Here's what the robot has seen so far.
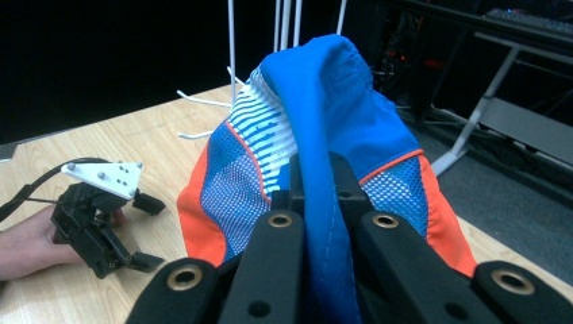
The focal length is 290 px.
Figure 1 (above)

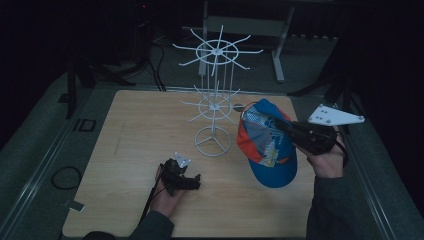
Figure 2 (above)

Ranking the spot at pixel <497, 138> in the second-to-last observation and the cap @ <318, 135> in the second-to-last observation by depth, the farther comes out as the spot at pixel <497, 138> in the second-to-last observation.
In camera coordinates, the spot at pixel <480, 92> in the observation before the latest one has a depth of 1.85 meters.
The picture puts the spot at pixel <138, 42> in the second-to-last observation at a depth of 1.40 meters.
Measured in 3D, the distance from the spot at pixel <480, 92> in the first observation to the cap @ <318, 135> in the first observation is 2.19 meters.
